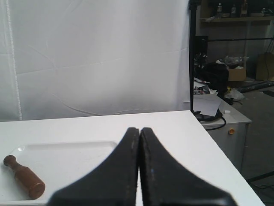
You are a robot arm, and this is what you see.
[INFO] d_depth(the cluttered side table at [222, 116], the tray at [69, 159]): 491 mm
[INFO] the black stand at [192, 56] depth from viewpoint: 755 mm
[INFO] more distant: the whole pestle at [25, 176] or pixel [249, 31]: Pixel [249, 31]
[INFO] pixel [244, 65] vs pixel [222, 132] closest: Pixel [222, 132]
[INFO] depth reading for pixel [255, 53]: 3292 mm
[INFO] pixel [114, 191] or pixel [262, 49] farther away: Pixel [262, 49]
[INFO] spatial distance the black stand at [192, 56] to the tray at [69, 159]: 526 mm
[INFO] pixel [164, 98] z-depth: 798 mm
